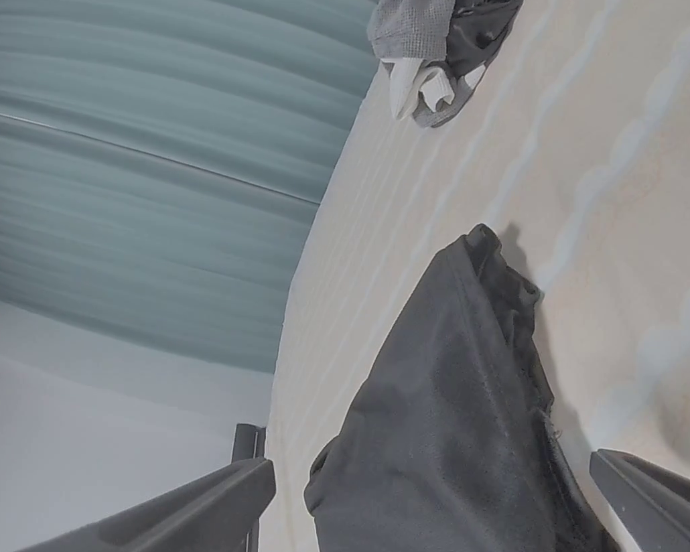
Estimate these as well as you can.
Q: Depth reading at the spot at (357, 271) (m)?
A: about 0.534 m
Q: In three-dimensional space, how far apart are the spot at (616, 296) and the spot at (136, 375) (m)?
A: about 2.977 m
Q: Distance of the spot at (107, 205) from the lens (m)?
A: about 1.843 m
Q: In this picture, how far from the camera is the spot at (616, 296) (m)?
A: about 0.111 m
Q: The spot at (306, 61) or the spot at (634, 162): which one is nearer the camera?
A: the spot at (634, 162)
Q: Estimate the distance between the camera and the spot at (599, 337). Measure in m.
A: about 0.115 m
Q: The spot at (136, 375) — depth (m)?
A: about 2.452 m
